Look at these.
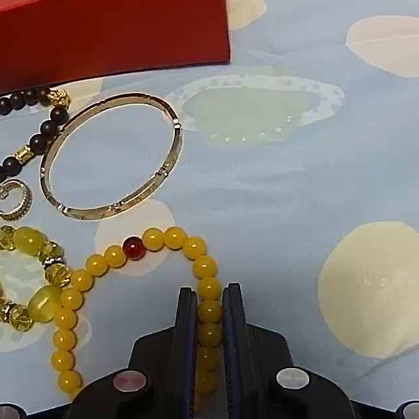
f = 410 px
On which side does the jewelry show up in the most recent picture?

left

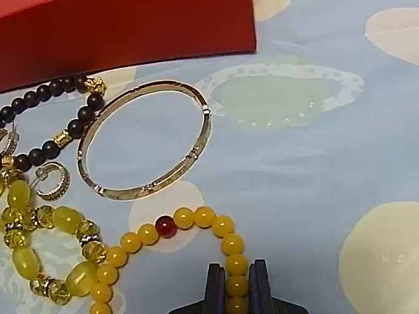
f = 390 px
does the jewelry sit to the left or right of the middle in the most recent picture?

left

